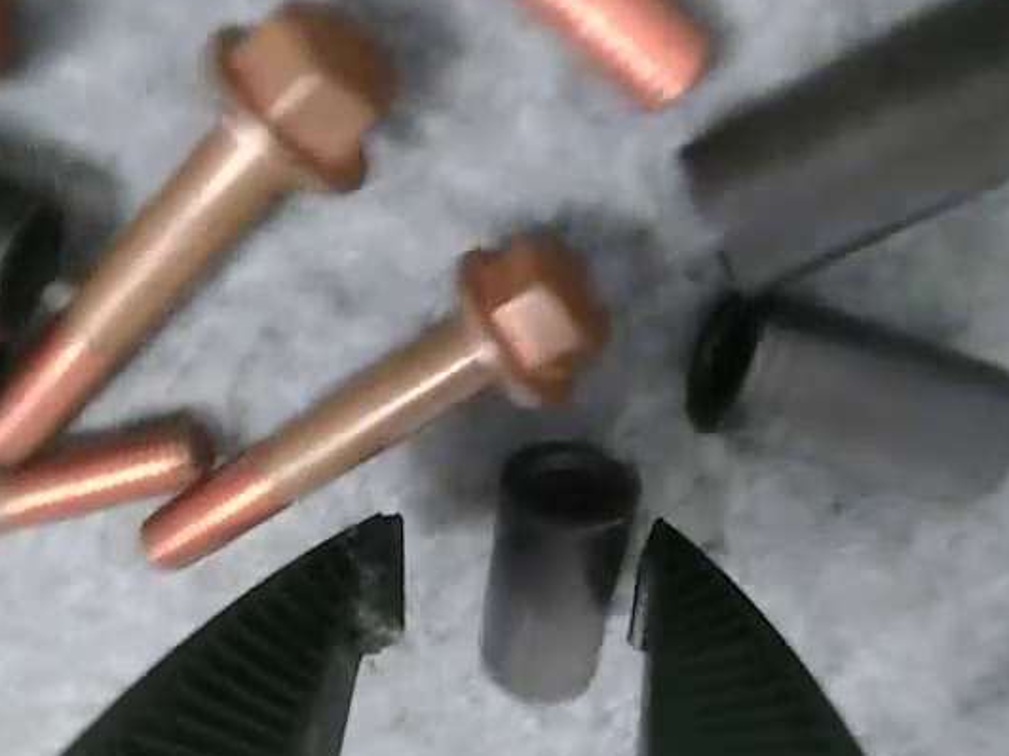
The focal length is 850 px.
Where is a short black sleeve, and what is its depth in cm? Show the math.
Location: (555, 565)
Opposite edges: (543, 703), (576, 441)
Span in pixels = sqrt((576 - 543)**2 + (703 - 441)**2) = 264 px
Actual span ~ 3.8 cm
Depth = focal length * actual span / span in pixels = 850 * 3.8 / 264 = 12.2 cm
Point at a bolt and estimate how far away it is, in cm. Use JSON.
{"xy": [413, 394], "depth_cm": 10.4}
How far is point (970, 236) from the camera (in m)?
0.102
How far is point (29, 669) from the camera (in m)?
0.152
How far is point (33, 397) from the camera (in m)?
0.111
